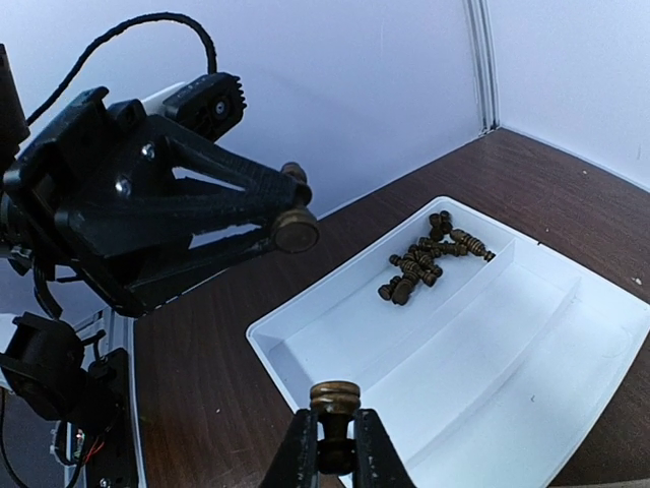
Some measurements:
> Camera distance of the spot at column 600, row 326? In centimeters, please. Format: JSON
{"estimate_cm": 24.1}
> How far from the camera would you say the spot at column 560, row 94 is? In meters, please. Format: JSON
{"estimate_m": 0.439}
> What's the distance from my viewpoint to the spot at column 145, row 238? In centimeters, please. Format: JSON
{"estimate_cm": 10.9}
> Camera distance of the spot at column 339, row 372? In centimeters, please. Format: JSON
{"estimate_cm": 29.9}
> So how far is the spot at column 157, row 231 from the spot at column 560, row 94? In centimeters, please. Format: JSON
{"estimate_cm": 59.5}
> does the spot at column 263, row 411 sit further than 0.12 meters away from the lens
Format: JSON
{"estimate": true}
